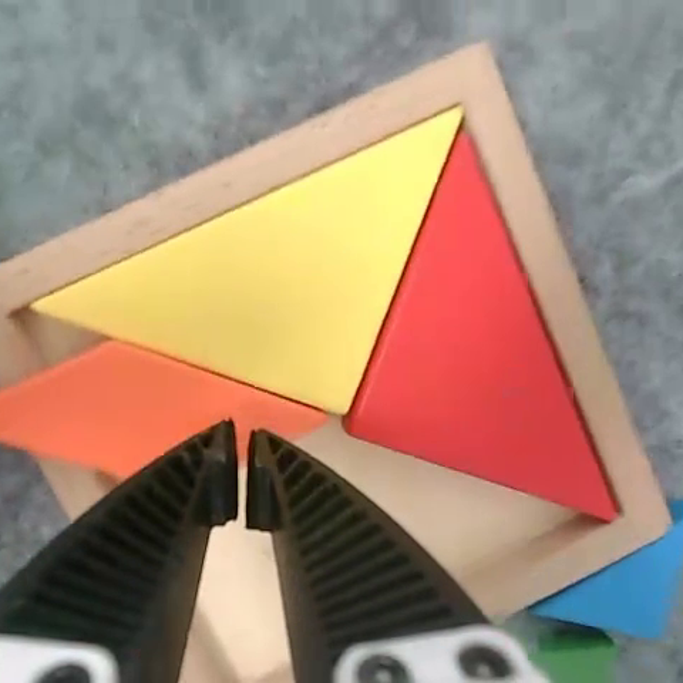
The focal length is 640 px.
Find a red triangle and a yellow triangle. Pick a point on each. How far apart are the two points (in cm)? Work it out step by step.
Red triangle: at (477, 357), depth ~ 14.2 cm
Yellow triangle: at (265, 285), depth ~ 13.5 cm
Offset in the image plane ~ 4.9 cm
Depth offset = 14.2 - 13.5 = 0.7 cm
Total distance = sqrt(offset in the image plane**2 + depth offset**2) = sqrt(4.9**2 + 0.7**2) = 4.9 cm
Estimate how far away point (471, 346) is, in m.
0.142
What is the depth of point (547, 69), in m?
0.142
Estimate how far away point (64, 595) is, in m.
0.084
